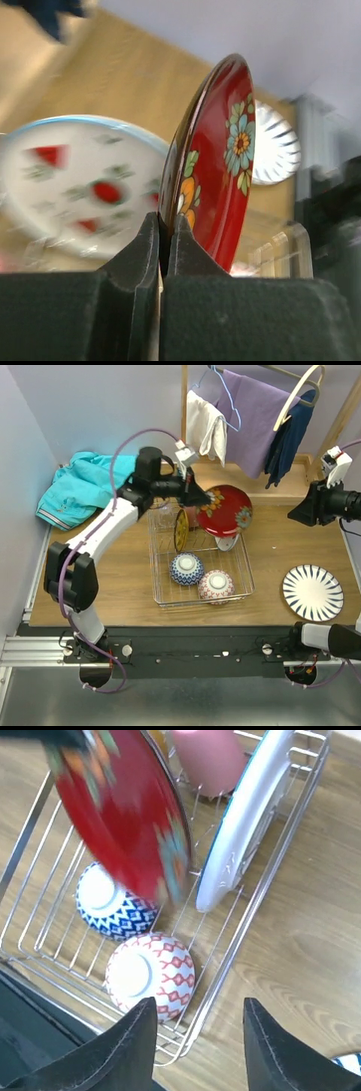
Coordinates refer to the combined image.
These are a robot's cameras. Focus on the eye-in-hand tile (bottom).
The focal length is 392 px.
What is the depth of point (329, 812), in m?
0.488
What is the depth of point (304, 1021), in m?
0.469
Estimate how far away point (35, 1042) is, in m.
0.577
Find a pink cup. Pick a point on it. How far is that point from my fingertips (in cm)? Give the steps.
Where the fingertips would meet: at (199, 1006), depth ≈ 14.9 cm
Pink cup: at (203, 748), depth ≈ 42.0 cm
Ahead = object depth − fingertip depth = 42.0 − 14.9 = 27.1 cm
Right of the fingertips ≈ -0.7 cm
Down from the fingertips ≈ -24.3 cm
Total distance = √(ahead² + right² + down²) = √(27.1² + (-0.7)² + (-24.3)²) = 36.4 cm
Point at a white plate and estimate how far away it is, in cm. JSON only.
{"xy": [243, 814], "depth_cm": 30.6}
